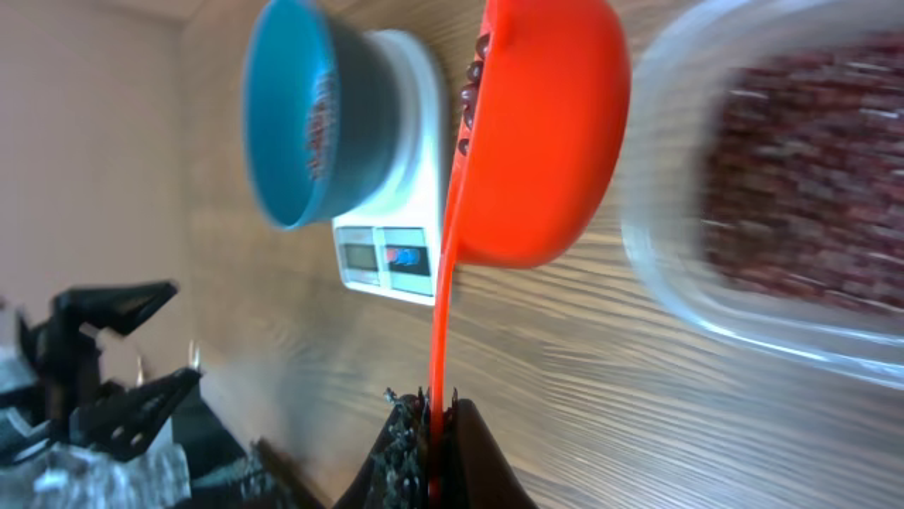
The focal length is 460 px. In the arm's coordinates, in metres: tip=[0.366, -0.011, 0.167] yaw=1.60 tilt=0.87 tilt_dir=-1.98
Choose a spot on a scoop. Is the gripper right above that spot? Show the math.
Scoop: at (544, 135)
Where the gripper would land: (727, 302)
Offset right in the picture ≈ 0.012 m (measured parallel to the ground, though from here the point appears left of the landing spot)
Offset up in the picture ≈ 0.058 m
Picture right, in the arm's axes = (cos(yaw), sin(yaw)) = (cos(1.60), sin(1.60)) = (-0.029, 1.000)
Picture up, in the arm's axes = (-sin(yaw), cos(yaw)) = (-1.000, -0.029)
Move = offset right × picture right + offset up × picture up = 0.012 × (-0.029, 1.000) + 0.058 × (-1.000, -0.029) = (-0.058, 0.010) m
Target = tip + move = (0.366, -0.011) + (-0.058, 0.010) = (0.308, -0.001) m
Length of the move = √((-0.058)² + 0.010²) = 0.059 m
Lined up (within 0.02 m)? 0.059 ≥ 0.02, so no
